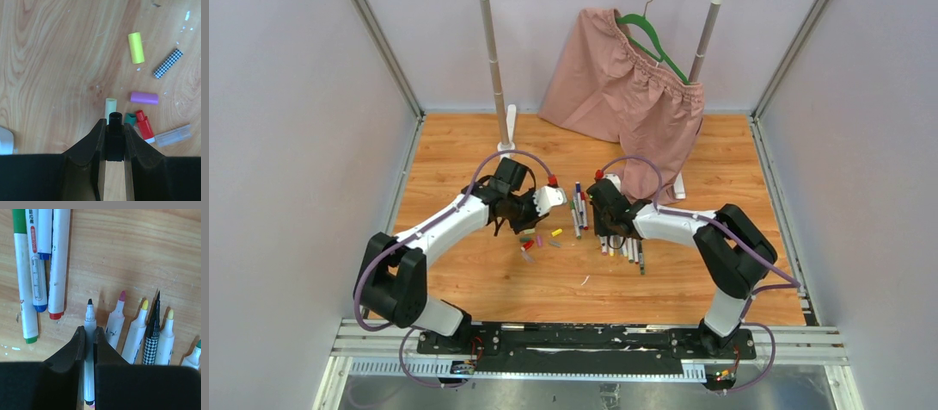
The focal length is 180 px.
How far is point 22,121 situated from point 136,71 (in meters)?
0.164

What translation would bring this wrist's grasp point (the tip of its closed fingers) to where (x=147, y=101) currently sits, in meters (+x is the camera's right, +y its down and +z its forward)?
(0.039, -0.018, 0.046)

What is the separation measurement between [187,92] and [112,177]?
0.487ft

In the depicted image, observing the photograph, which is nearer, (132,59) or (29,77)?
(132,59)

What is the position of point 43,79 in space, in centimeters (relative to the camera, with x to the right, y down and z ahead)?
(-6.8, -2.5, 22.4)

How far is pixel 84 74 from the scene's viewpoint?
0.211m

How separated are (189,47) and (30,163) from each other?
0.189m

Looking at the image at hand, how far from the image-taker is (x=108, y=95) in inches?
8.34

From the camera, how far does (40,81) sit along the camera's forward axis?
0.740 ft

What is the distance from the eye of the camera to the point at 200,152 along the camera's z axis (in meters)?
0.208

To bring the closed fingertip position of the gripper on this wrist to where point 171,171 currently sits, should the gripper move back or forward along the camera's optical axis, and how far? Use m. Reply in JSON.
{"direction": "back", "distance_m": 0.117}

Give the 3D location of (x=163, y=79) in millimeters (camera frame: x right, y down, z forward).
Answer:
(70, -23, 193)

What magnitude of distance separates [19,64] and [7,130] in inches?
3.70

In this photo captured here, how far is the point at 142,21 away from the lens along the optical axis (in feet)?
0.594

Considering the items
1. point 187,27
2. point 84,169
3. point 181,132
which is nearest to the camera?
point 84,169

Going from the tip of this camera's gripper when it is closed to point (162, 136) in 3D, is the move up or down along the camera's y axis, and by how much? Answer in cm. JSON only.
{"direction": "down", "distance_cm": 2.3}

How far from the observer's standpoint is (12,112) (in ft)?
0.812

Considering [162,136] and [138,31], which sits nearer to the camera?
[138,31]

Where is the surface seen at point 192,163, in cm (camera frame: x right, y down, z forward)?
(1.7, 1.2, 3.2)

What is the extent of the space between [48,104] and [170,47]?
158mm

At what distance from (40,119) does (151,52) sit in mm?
161

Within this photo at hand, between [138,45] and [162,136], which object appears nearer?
[138,45]

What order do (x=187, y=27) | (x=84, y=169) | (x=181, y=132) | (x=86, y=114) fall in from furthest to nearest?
(x=86, y=114) > (x=181, y=132) > (x=187, y=27) > (x=84, y=169)

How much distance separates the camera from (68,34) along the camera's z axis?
7.94 inches

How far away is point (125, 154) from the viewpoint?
94 mm

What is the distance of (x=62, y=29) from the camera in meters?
0.201

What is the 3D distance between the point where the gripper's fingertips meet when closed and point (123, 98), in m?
0.066
